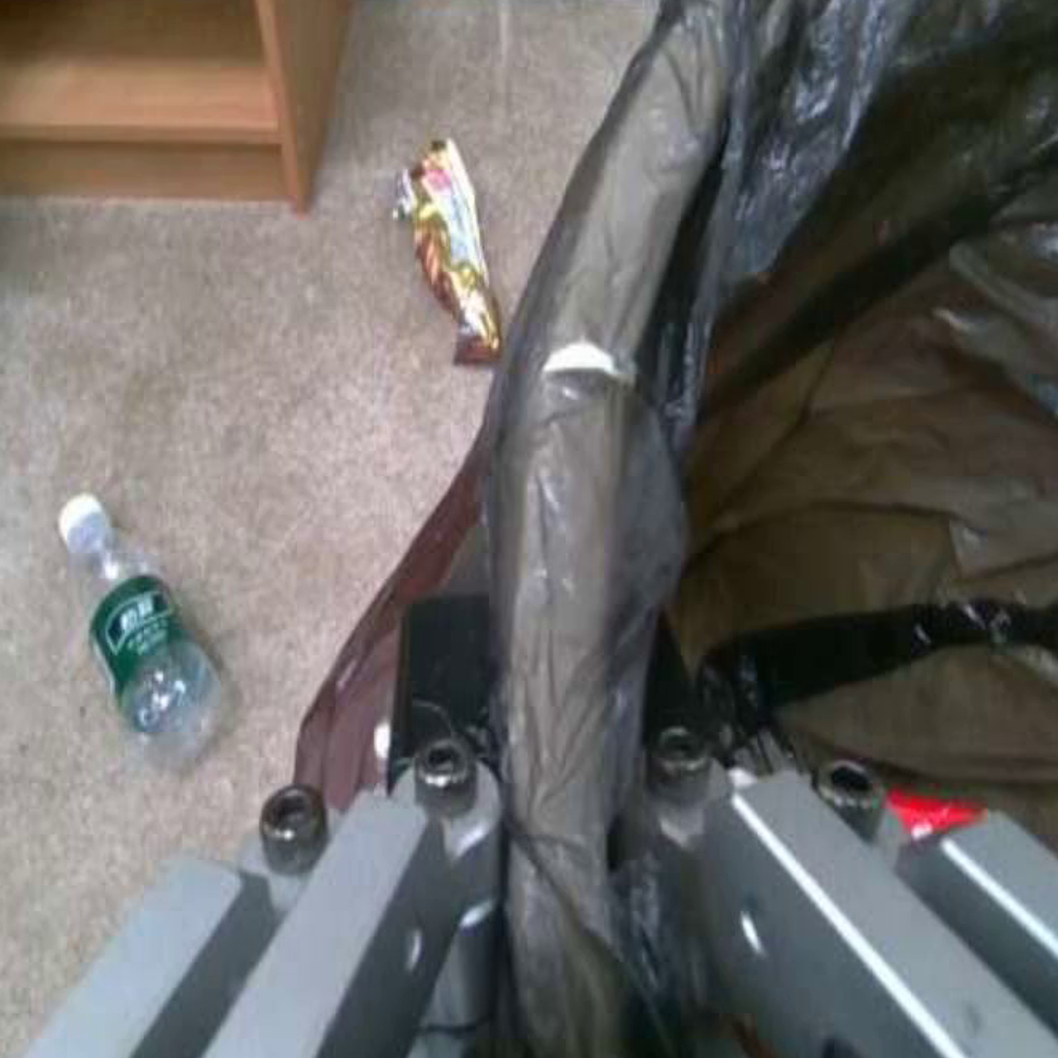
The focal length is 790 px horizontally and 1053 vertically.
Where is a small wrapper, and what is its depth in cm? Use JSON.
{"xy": [437, 202], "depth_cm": 74.0}
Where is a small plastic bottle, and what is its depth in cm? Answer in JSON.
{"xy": [160, 673], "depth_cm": 52.7}
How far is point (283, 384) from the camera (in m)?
0.696
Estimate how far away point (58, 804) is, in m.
0.551
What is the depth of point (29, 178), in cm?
80.8
